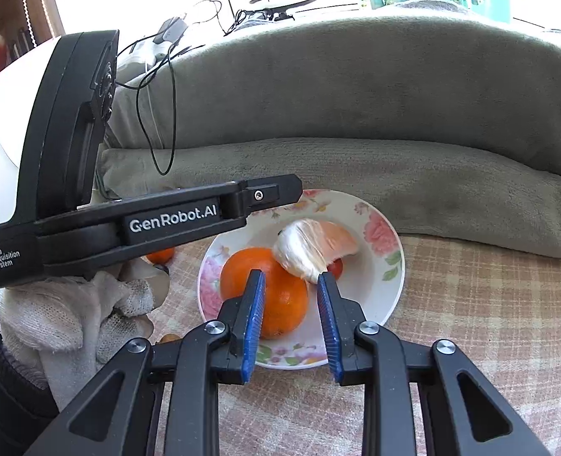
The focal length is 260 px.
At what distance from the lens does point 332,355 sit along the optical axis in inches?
3.10

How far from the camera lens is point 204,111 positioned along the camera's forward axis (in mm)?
300

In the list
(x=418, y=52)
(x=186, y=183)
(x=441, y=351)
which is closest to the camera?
(x=441, y=351)

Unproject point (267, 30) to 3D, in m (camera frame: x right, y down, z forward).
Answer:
(-0.014, -0.193, 0.199)

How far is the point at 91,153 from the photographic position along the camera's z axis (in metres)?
0.090

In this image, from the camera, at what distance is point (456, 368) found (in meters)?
0.055

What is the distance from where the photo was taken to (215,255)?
248 mm

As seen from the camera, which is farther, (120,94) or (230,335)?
(120,94)

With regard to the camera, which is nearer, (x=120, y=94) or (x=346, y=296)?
(x=346, y=296)

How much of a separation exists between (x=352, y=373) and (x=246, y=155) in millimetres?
263

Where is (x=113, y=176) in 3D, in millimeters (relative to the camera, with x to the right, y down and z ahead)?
(-329, -96, 425)

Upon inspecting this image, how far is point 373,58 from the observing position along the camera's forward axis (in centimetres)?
17.6

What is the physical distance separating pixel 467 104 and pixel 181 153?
357mm

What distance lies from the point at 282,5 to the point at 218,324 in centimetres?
73.5

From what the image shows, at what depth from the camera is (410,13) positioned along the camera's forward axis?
0.457 ft

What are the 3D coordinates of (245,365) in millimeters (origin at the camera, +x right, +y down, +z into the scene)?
(-11, 42, 71)

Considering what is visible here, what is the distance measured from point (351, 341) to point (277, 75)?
9.59 inches

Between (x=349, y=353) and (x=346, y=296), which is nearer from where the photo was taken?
(x=349, y=353)

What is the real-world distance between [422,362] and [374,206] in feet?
0.614

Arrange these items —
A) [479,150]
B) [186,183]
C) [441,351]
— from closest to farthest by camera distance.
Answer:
[441,351] → [479,150] → [186,183]

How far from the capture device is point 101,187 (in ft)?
1.440

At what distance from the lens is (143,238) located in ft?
0.253

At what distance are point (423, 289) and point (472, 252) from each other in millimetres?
68
